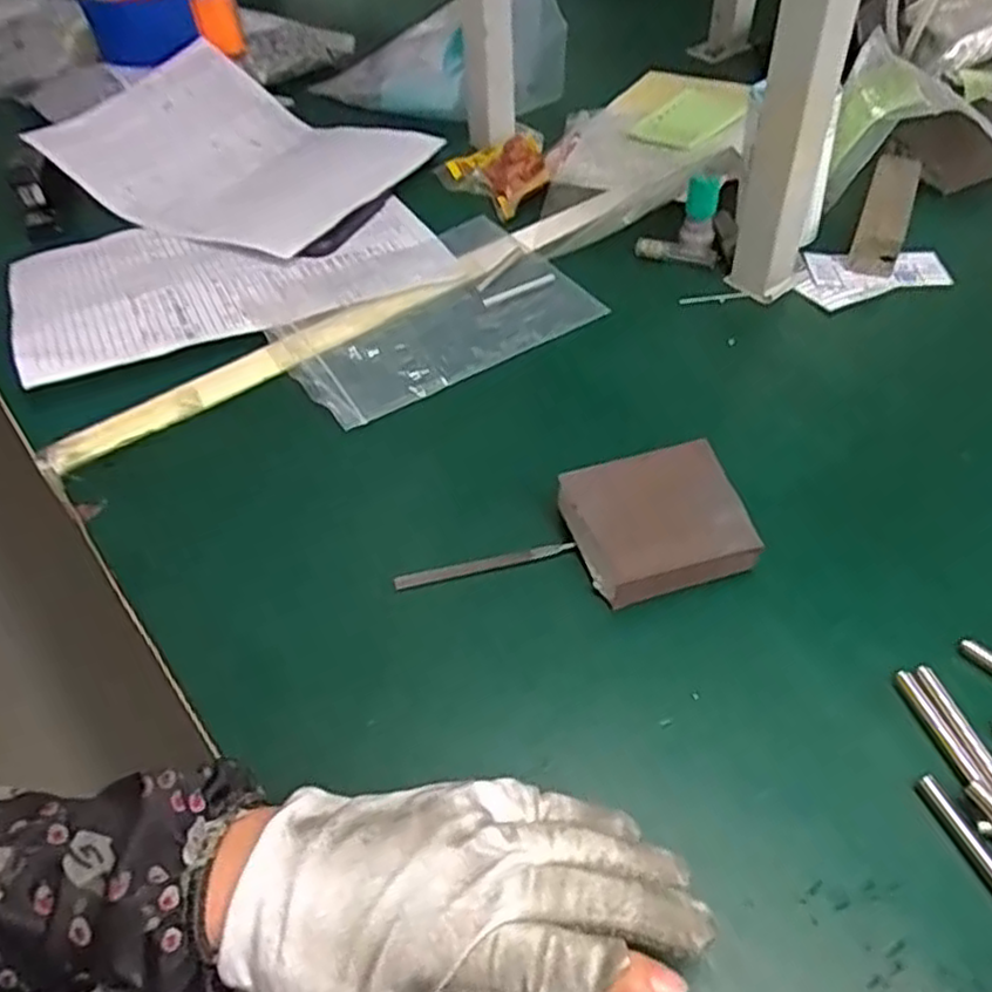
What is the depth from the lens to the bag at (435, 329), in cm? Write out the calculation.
Opposite edges: (293, 378), (549, 262)
Physical span across the view ≈ 18.9 cm
Apparent span = √((549 − 293)² + (378 − 262)²) = 281 px
Focal length ≈ 800 px
Depth = focal length × physical span / apparent span = 800 × 18.9 / 281 = 53.8 cm
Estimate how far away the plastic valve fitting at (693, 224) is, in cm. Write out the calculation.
Opposite edges: (700, 173), (700, 266)
Physical span across the view ≈ 6.6 cm
Apparent span = 266 − 173 = 93 px
Depth = focal length × physical span / apparent span = 800 × 6.6 / 93 = 56.8 cm
